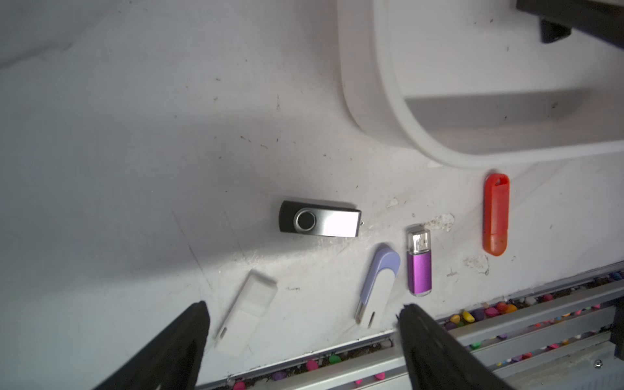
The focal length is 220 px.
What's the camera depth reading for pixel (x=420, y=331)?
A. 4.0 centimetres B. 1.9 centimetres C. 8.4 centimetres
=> C.
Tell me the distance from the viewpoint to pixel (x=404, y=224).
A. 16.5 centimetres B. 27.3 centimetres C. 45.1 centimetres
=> A.
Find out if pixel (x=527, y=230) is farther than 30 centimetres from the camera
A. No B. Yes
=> A.
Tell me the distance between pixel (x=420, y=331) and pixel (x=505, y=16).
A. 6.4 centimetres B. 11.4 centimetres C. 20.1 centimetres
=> C.
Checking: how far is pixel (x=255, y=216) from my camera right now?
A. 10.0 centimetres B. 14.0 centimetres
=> B.
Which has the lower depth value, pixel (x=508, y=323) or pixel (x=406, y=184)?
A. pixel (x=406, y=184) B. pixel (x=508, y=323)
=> A.
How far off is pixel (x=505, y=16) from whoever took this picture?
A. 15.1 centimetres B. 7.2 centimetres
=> A.
